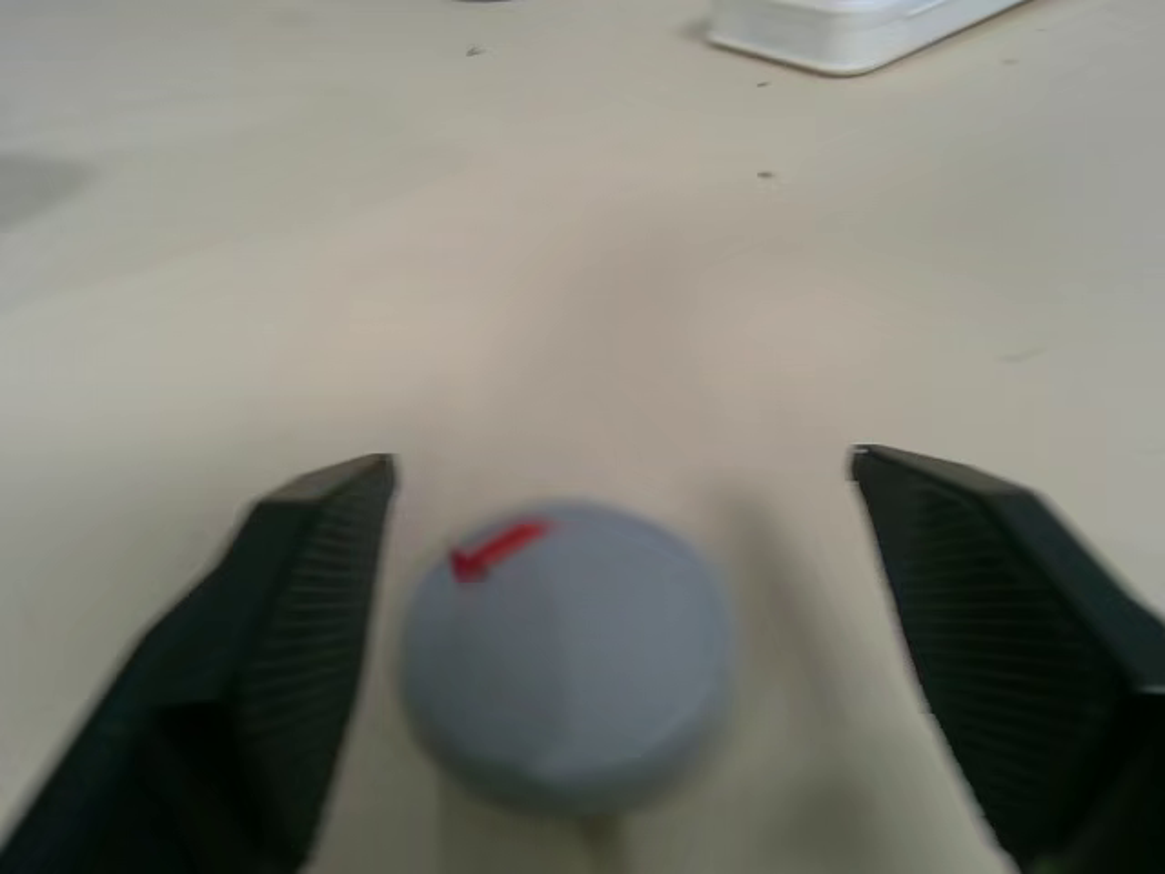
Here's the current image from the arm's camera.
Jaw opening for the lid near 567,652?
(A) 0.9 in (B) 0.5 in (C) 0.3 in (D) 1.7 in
D
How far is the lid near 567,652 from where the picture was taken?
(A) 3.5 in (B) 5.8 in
A
